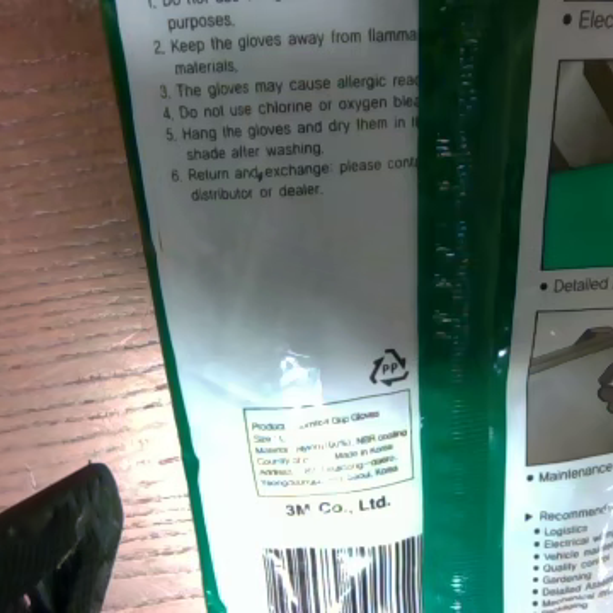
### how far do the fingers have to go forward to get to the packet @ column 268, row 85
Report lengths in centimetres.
approximately 3 cm

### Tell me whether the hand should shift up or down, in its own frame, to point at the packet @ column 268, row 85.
up

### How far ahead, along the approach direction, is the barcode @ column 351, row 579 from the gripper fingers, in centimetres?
approximately 2 cm

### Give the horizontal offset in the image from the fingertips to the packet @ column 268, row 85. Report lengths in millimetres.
left 20 mm

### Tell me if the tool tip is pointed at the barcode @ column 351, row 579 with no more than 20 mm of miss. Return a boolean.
false

